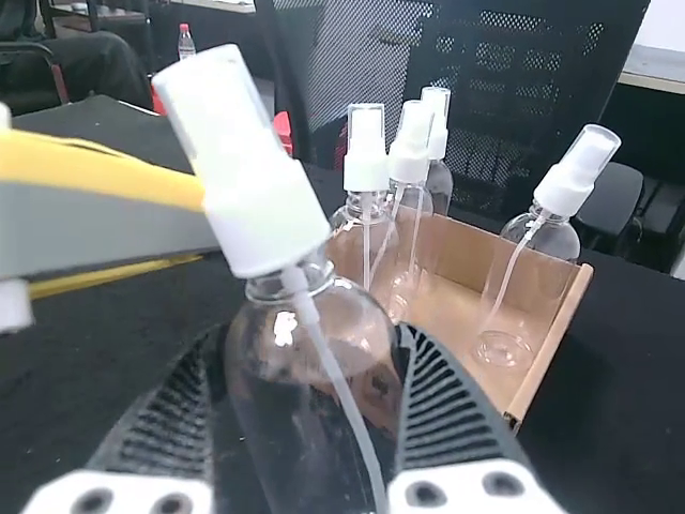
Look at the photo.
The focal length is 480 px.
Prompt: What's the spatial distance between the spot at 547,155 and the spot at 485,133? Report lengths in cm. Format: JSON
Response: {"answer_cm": 7.5}

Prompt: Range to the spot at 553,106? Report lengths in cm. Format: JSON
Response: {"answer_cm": 53.4}

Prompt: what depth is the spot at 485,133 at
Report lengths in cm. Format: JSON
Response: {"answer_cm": 58.4}

